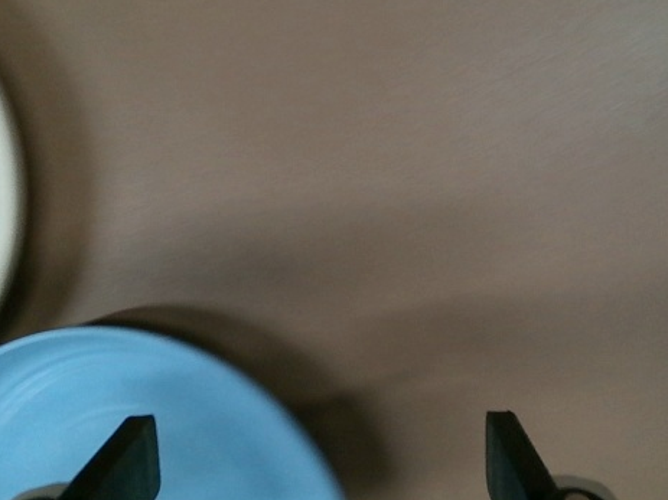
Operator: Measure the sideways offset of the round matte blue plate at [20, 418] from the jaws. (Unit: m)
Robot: 0.133 m left to line up with the round matte blue plate at [20, 418].
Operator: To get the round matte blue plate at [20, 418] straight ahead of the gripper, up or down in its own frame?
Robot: In the gripper frame, the vertical direction toward the round matte blue plate at [20, 418] is down.
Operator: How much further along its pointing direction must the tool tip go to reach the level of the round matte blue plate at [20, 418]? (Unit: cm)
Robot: About 7.0 cm along the axis.
